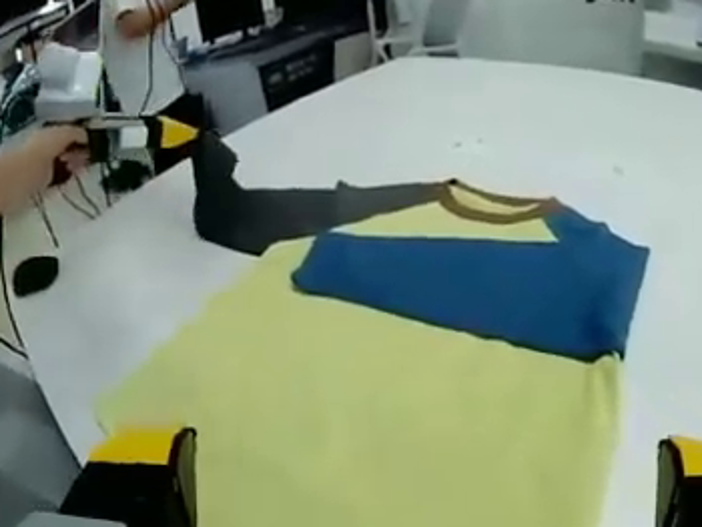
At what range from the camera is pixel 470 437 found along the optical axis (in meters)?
0.240

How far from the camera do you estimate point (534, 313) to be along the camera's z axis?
0.306m

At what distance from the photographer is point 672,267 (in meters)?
0.307

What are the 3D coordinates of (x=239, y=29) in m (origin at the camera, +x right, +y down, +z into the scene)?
(-0.850, -1.635, 2.609)

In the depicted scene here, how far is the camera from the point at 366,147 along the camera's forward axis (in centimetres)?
63.2

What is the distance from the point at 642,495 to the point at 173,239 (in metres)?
0.549

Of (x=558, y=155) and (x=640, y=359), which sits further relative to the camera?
(x=558, y=155)

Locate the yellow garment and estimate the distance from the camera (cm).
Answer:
(416, 445), 24.5 cm

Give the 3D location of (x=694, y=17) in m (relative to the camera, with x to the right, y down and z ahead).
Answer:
(1.643, -1.232, 1.295)

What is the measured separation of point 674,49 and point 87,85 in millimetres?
2128

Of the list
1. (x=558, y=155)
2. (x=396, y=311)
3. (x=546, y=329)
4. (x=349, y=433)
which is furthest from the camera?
(x=558, y=155)

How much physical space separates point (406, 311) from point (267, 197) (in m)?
0.288

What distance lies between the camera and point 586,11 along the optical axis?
1.915 m

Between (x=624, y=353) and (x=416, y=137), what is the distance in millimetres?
473

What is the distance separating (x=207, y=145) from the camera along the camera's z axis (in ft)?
1.470

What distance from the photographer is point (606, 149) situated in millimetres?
506

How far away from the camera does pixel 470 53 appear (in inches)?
93.54

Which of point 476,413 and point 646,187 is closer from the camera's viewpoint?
point 476,413
